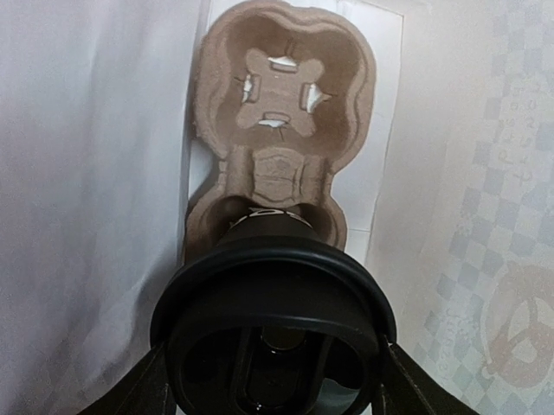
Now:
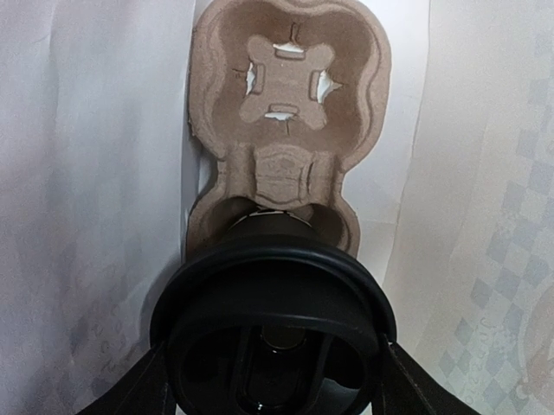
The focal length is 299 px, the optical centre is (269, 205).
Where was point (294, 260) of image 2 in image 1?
moved
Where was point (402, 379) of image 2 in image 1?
on the gripper
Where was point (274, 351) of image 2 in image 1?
moved
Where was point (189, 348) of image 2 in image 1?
on the gripper
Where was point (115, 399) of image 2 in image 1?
on the gripper
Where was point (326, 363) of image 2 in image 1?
on the gripper
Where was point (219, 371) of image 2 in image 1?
on the gripper
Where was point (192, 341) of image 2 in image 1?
on the gripper
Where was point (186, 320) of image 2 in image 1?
on the gripper
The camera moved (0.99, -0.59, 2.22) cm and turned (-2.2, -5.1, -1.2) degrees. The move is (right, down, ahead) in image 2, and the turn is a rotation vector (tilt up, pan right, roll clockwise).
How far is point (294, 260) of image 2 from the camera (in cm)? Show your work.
Same point in image 1: it moved, so can't triangulate
Estimated depth ≈ 8.8 cm
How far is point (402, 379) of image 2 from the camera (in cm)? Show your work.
Same point in image 1: it moves with the camera, so can't triangulate
Estimated depth ≈ 6.6 cm
